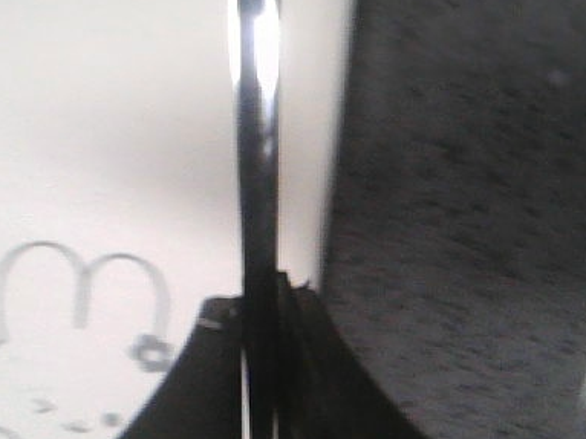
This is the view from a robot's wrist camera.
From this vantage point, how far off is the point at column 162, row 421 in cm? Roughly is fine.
8 centimetres
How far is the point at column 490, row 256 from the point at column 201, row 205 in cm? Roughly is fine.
8 centimetres
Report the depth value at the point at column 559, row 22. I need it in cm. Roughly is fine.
19 centimetres
